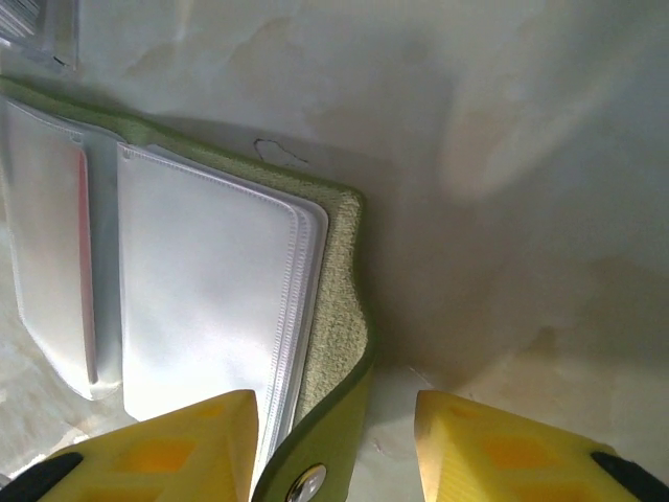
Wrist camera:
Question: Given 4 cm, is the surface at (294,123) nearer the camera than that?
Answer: No

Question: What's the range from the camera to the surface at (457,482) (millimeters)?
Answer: About 66 mm from the camera.

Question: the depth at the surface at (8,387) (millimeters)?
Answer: Estimated at 233 mm.

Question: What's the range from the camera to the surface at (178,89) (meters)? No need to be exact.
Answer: Maybe 0.11 m.

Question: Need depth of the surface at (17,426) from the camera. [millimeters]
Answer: It's roughly 243 mm from the lens.

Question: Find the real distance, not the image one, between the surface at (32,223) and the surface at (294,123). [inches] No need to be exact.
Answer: About 4 in, straight-line.

